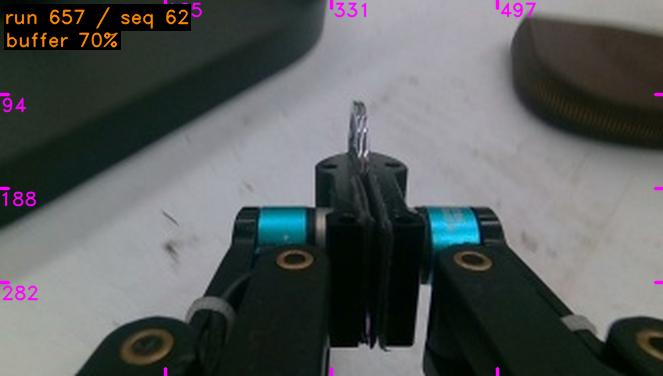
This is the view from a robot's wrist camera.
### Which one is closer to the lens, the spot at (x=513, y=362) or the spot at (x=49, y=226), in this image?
the spot at (x=513, y=362)

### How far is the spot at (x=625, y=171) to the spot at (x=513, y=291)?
203 millimeters

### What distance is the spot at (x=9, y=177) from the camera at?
151 millimeters

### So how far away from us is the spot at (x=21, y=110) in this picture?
199 millimeters

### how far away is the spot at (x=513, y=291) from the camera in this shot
67 millimeters

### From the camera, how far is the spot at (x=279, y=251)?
77 millimeters

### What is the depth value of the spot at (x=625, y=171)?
228 millimeters

